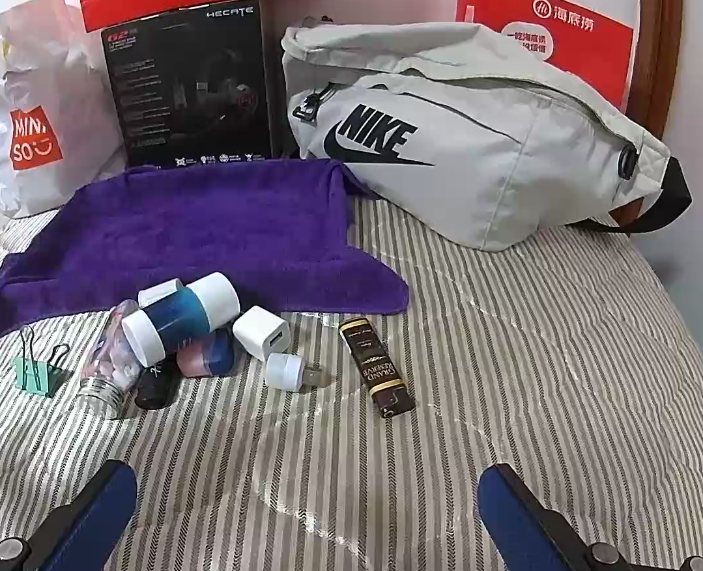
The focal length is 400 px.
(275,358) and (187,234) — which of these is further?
(187,234)

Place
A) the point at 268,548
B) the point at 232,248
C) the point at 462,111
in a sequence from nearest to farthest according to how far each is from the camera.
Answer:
the point at 268,548
the point at 462,111
the point at 232,248

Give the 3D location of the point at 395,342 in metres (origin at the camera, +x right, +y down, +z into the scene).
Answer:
(0.032, 0.040, 0.286)

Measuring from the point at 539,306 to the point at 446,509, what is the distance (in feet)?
0.66

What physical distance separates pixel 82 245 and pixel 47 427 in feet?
0.79

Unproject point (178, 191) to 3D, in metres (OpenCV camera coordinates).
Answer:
(-0.203, -0.119, 0.442)

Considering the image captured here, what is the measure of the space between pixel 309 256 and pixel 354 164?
0.437 feet

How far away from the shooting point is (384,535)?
0.18m

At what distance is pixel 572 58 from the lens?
40.0 centimetres

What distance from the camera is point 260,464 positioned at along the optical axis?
208 mm

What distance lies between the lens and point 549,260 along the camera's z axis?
380 millimetres

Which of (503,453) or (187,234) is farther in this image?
(187,234)

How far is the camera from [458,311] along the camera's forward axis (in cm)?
31.3

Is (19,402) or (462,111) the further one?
(462,111)

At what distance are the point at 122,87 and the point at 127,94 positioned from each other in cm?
1.3

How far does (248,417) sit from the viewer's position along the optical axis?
9.15 inches

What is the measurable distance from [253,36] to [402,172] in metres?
0.25

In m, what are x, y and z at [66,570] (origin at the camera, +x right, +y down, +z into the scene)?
(-0.057, 0.056, 0.050)

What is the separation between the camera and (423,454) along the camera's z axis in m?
0.22

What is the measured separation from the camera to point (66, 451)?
19.9 cm

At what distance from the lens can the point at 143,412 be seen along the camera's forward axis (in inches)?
9.09

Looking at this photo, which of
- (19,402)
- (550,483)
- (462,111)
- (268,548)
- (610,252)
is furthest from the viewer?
(610,252)

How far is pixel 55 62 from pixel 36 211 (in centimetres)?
23.1
